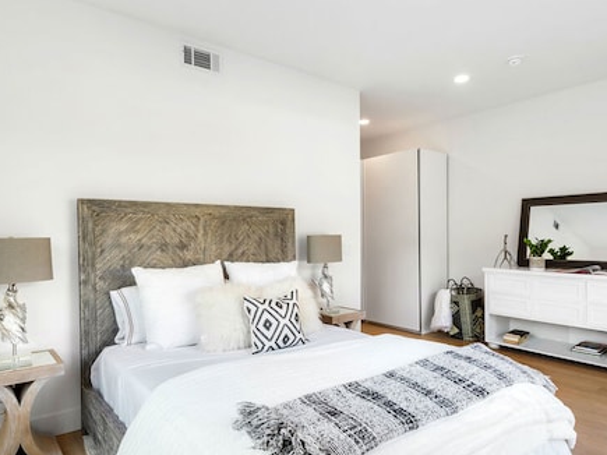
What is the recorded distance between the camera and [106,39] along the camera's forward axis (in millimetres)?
2940

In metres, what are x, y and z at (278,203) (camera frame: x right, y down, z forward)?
(-0.21, -0.21, 3.70)

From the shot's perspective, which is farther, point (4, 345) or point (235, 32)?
point (235, 32)

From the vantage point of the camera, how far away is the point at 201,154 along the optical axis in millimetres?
3295

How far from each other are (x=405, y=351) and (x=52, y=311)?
216 cm

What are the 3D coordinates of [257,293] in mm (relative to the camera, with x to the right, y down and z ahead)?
(-289, 431, 2693)

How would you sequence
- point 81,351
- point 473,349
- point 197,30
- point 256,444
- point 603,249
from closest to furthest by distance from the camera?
point 256,444 → point 473,349 → point 81,351 → point 197,30 → point 603,249

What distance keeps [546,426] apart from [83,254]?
108 inches

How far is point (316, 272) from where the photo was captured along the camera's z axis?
394cm

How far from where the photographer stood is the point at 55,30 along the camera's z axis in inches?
109

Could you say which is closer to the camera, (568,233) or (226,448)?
(226,448)

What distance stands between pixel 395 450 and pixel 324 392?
38 centimetres

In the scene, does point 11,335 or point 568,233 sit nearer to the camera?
point 11,335

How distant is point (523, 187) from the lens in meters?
4.54

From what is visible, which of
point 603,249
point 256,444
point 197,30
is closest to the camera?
point 256,444

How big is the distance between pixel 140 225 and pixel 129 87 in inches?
37.2

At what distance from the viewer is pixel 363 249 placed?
5685 millimetres

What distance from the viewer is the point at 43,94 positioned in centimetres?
271

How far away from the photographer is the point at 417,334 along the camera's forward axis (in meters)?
4.88

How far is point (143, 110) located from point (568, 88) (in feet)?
13.1

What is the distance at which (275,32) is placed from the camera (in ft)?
10.4

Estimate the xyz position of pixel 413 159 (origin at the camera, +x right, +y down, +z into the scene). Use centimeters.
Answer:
(134, -81, 502)

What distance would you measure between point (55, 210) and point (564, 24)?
364 cm
